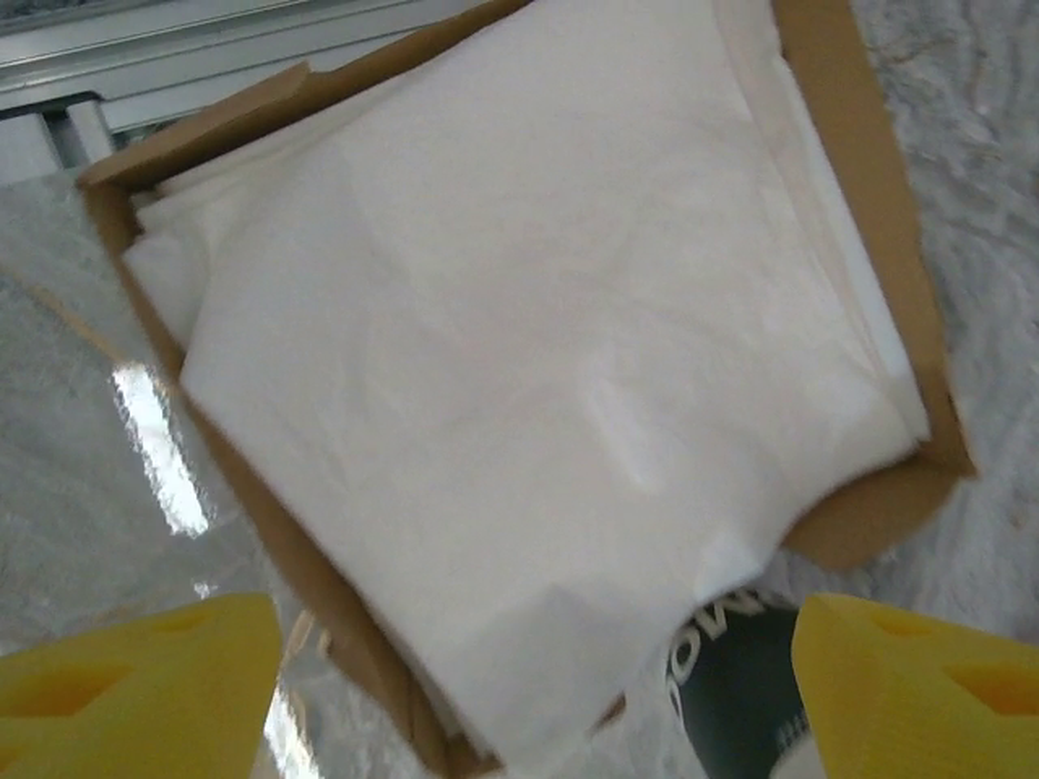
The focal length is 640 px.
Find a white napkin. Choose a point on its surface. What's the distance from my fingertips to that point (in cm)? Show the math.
Where the fingertips would meet: pixel (536, 630), depth ~ 9.3 cm
White napkin: pixel (528, 340), depth ~ 20.3 cm
Ahead = object depth - fingertip depth = 20.3 - 9.3 = 11.0 cm
Right of the fingertips ~ -0.1 cm
Down from the fingertips ~ -5.1 cm
Straight-line distance = sqrt(ahead**2 + right**2 + down**2) = sqrt(11.0**2 + (-0.1)**2 + (-5.1)**2) = 12.1 cm
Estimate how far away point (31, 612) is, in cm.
21.7
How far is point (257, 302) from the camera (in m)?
0.173
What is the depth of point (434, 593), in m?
0.202
